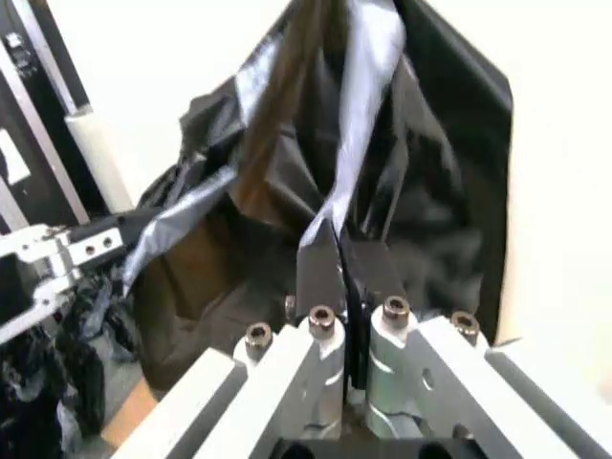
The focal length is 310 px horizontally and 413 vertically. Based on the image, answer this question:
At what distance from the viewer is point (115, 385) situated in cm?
85.9

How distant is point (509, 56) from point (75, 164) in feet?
4.040

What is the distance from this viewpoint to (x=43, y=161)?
994 millimetres

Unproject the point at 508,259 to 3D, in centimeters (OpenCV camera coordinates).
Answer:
(25.9, 2.6, 38.5)

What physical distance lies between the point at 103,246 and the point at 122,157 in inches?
21.99

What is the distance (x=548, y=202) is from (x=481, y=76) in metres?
0.140

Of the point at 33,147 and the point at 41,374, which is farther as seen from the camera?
the point at 33,147

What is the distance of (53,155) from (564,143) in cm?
129.1

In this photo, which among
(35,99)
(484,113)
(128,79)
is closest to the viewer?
(484,113)

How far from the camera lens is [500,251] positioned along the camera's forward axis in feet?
1.163

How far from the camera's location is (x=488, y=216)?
0.347m

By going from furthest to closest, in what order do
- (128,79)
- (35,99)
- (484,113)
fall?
(35,99) → (128,79) → (484,113)

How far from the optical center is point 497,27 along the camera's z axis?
316 millimetres

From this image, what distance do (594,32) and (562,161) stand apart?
9.2cm

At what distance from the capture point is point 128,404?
724mm

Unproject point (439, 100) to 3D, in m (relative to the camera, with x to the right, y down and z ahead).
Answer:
(0.149, -0.107, 0.335)

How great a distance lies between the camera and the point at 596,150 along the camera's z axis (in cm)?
31.3

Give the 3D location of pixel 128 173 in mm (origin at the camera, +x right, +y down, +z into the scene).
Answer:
(-392, -99, 695)

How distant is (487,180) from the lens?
13.13 inches

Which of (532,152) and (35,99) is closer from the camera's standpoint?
(532,152)

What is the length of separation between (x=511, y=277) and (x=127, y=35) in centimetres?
66.1

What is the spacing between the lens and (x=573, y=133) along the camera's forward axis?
31.6 cm

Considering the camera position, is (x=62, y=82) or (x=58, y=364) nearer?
(x=58, y=364)
